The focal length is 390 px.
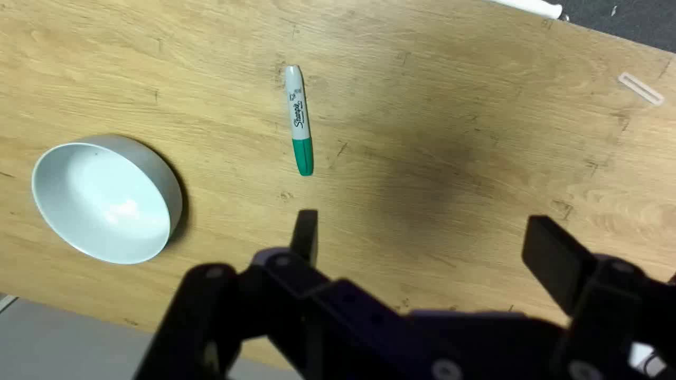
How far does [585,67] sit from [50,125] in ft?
2.176

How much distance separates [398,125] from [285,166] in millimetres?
157

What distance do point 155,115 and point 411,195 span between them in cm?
34.7

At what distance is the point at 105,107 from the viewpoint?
1.641ft

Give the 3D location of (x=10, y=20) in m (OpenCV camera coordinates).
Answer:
(-0.391, -0.202, 0.459)

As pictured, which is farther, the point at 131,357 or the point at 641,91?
the point at 131,357

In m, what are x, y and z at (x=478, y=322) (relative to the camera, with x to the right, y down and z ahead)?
(0.033, 0.032, 0.094)

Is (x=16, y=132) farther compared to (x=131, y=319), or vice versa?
(x=131, y=319)

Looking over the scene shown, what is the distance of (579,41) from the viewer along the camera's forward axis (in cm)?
40.3

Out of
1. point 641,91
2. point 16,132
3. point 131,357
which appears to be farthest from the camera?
point 131,357

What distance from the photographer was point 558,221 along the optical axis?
505 millimetres

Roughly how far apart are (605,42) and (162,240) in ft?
1.905

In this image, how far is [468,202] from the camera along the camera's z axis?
0.508 metres

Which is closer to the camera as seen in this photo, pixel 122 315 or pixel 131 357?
pixel 122 315

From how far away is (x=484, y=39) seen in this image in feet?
1.348

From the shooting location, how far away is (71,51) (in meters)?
0.469

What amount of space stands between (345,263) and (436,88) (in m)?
0.283

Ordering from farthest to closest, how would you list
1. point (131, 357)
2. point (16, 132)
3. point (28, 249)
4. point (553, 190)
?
point (131, 357) > point (28, 249) > point (16, 132) > point (553, 190)

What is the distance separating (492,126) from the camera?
1.495ft

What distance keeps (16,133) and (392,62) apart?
1.711ft

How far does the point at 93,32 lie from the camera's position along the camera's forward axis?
17.88 inches

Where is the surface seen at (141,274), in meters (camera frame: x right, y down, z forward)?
(-0.331, 0.138, 0.641)

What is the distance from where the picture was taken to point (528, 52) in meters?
0.413
